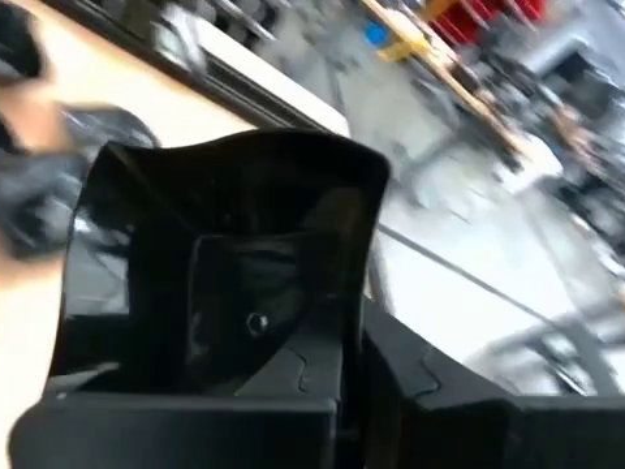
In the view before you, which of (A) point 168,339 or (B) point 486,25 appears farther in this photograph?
(B) point 486,25

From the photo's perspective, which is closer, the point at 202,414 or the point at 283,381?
the point at 202,414

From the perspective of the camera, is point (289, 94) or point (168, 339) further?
point (289, 94)

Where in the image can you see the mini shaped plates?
(224, 280)

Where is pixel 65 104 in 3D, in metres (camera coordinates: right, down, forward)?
(-0.212, -0.111, 0.353)

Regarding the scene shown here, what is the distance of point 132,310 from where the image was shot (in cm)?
13.1

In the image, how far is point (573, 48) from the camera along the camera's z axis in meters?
4.31

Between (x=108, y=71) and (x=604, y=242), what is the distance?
518.3 centimetres

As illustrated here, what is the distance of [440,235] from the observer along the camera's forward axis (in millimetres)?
3093

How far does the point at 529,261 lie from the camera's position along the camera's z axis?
414.3cm

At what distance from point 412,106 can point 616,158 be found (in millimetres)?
2182

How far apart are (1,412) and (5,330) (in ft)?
0.17

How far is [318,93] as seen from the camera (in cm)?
292.0

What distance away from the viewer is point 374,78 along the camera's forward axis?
3828 millimetres

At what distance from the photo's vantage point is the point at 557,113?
14.705ft

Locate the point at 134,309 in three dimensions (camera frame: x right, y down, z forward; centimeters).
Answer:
(-5.6, 2.4, 13.1)

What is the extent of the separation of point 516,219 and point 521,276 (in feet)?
3.10

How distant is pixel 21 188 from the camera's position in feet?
0.93
